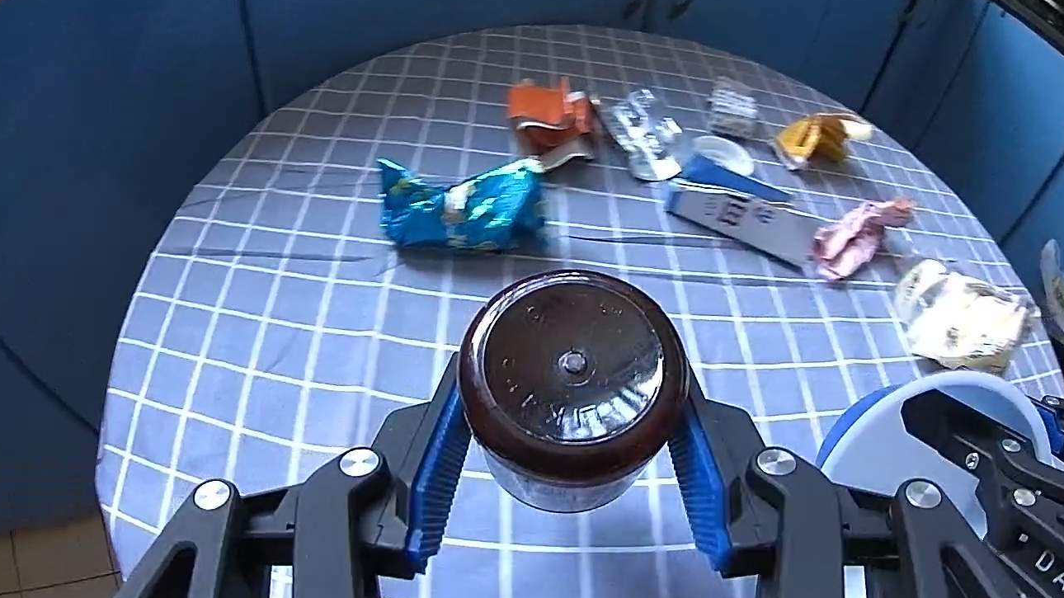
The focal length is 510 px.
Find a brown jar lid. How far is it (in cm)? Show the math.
Location: (571, 363)
Endpoints: (470, 325), (674, 427)
Size in the image = sqrt((674 - 470)^2 + (427 - 325)^2) = 228 px
True size: about 4.5 cm
Depth = focal length * true size / size in the image = 510 * 4.5 / 228 = 10.1 cm
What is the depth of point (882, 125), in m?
1.136
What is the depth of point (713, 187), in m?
0.254
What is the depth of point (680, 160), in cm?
29.5
